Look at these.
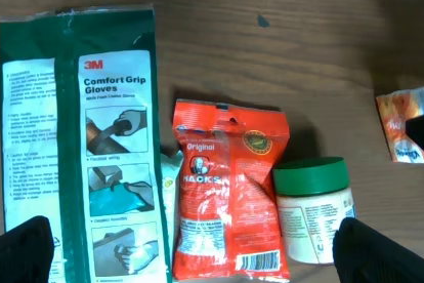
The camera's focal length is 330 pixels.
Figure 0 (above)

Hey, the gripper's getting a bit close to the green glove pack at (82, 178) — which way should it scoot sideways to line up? left
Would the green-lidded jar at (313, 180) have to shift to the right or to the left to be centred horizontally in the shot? left
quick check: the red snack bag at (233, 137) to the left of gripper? nope
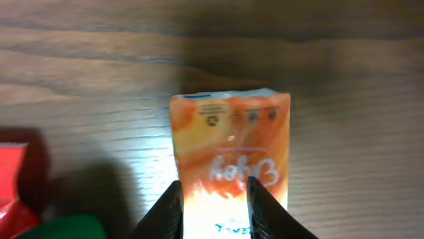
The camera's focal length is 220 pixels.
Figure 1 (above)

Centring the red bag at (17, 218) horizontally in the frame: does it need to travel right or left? right
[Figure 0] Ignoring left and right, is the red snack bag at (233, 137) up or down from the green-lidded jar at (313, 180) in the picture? up
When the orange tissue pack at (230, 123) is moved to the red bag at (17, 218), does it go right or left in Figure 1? left
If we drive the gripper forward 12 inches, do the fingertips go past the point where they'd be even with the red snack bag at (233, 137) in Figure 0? yep
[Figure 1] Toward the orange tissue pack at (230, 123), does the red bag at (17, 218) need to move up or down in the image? up
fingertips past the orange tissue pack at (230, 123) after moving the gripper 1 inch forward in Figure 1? yep
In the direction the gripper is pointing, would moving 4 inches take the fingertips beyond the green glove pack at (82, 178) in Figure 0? nope
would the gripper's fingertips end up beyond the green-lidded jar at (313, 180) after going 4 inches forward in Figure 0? nope
